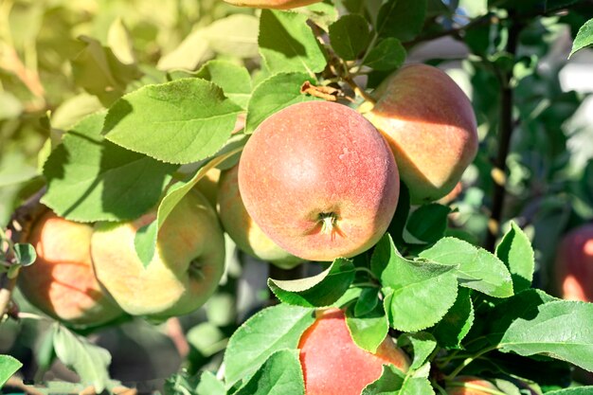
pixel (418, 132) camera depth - 22.3 inches
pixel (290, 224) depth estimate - 20.7 inches
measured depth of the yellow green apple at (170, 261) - 24.4 inches
